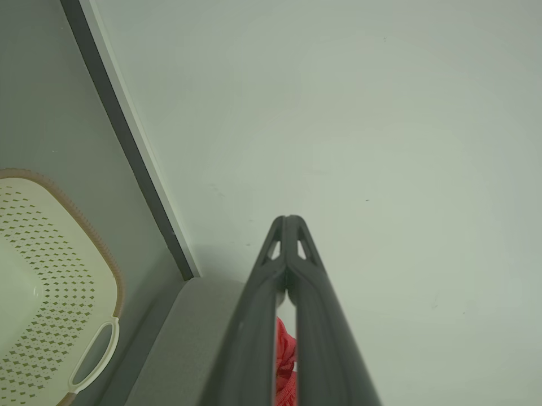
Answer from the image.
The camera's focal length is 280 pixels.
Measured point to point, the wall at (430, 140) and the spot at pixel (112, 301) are 0.652 meters apart.
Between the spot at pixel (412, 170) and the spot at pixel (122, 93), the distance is 0.631 meters.
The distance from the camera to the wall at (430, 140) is 0.521 meters.
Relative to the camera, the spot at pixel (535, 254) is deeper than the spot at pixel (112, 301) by 0.138 meters.
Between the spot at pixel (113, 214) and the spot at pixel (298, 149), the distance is 0.467 meters.
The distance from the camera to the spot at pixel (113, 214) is 0.667 meters.
